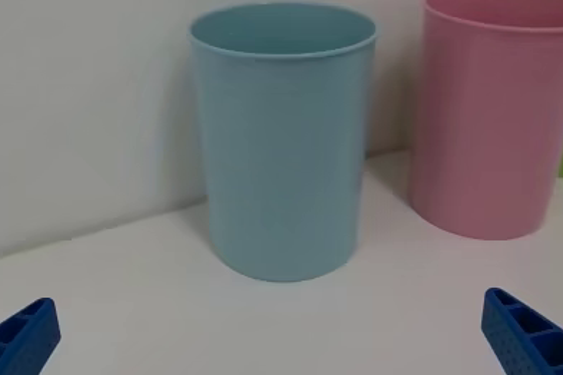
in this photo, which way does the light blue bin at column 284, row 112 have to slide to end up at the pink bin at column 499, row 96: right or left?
right

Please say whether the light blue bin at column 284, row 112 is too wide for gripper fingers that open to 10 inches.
No

